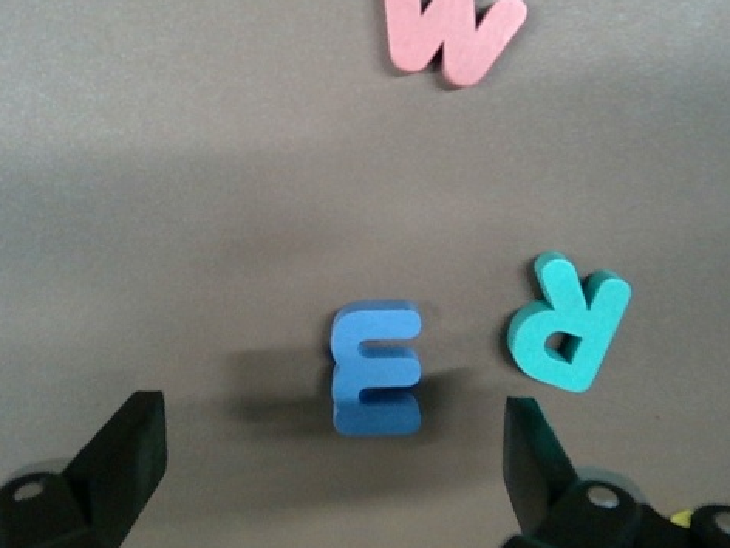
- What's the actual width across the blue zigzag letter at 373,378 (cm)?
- 2.3 centimetres
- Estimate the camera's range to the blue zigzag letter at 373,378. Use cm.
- 16.2 centimetres
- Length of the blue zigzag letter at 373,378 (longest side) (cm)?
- 3.7 centimetres
